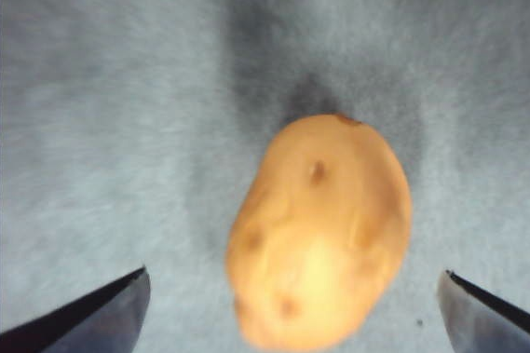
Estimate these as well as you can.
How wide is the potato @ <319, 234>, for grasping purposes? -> Approximately 0.065 metres
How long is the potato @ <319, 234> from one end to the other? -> Approximately 0.092 metres
